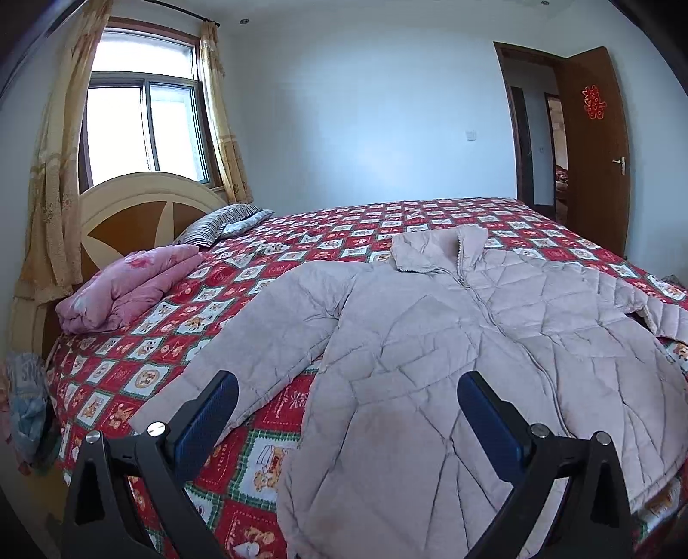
Please report the distance between the lens and the point at (x=158, y=210).
(A) 46.3 in
(B) 30.1 in
Answer: A
Could you check if the point at (x=277, y=97) is closer to the camera than 180 in?
(A) Yes
(B) No
Answer: A
Which is at a greater distance from the camera, the point at (x=270, y=219) or the point at (x=356, y=508)?
(A) the point at (x=270, y=219)
(B) the point at (x=356, y=508)
Answer: A
Tell me the distance between the camera and the point at (x=290, y=392).
(A) 12.6 in
(B) 8.5 in
(C) 5.7 in
Answer: A
From where this photo was taken, how far away is the point at (x=253, y=240)?
(A) 45.3 in
(B) 24.5 in
(C) 154.8 in
(D) 83.7 in
Answer: A
Camera-to-point at (x=520, y=204) range?
(A) 21.9 in
(B) 44.5 in
Answer: B
Calculate the distance from the point at (x=270, y=219) to the point at (x=158, y=210).
(A) 29.6 in
(B) 51.5 in
Answer: A
